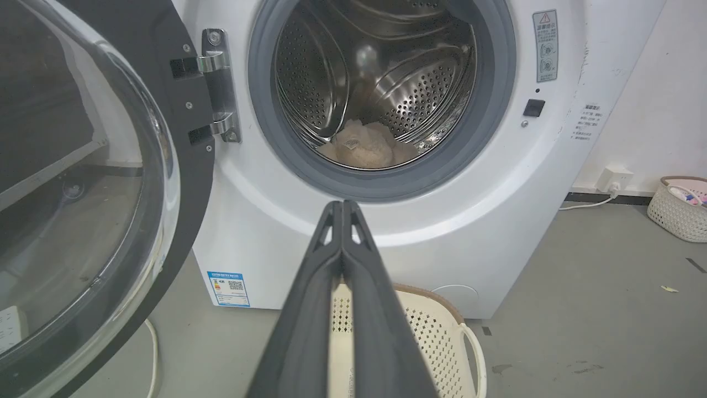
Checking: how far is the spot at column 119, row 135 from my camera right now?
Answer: Somewhere near 0.222 m.
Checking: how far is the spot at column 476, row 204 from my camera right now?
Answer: Somewhere near 0.433 m.
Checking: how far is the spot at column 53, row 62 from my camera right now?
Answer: Somewhere near 0.168 m.
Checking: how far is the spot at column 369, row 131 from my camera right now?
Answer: Somewhere near 0.581 m.
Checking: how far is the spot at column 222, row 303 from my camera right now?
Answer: Somewhere near 0.572 m.
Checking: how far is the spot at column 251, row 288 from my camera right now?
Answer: Somewhere near 0.543 m.
